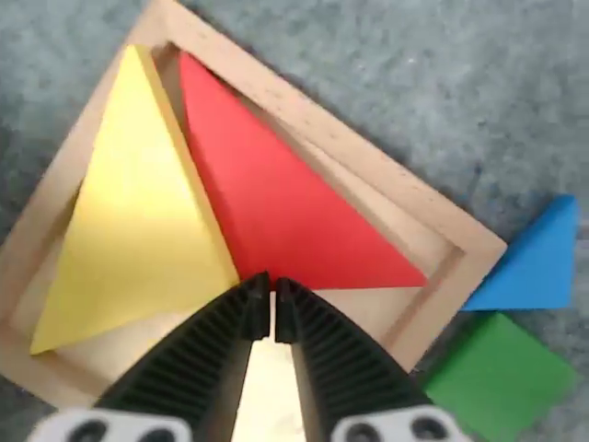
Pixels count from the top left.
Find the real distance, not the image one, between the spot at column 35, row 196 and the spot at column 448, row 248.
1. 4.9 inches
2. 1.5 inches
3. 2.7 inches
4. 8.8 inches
1.
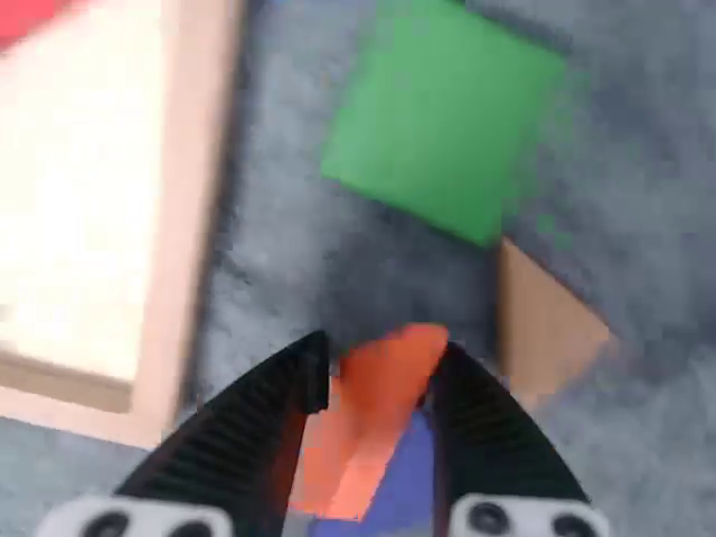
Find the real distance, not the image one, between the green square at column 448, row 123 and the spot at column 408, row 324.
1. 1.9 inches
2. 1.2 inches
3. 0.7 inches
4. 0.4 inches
1.
